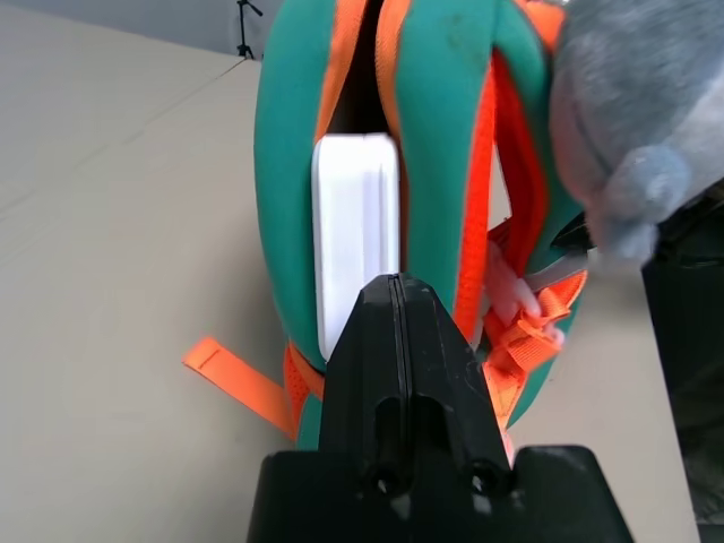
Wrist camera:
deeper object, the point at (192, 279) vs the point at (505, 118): the point at (192, 279)
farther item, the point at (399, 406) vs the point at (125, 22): the point at (125, 22)
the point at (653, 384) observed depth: 334mm
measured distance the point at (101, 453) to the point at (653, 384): 376mm
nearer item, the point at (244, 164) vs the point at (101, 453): the point at (101, 453)
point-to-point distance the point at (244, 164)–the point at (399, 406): 460mm
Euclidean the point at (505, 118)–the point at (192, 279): 279mm
